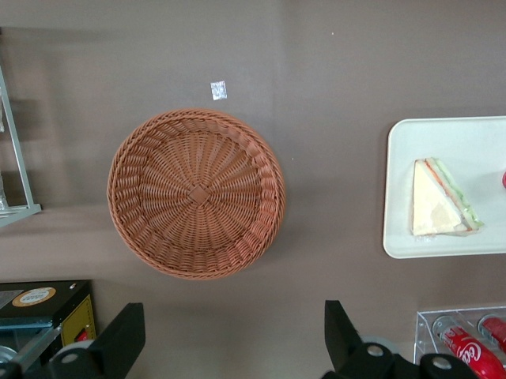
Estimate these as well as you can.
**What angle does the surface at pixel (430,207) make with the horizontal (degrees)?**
81

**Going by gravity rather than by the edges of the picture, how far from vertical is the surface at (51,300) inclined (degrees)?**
0

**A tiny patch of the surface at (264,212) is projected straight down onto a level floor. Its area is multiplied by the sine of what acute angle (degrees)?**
33

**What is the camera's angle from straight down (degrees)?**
11

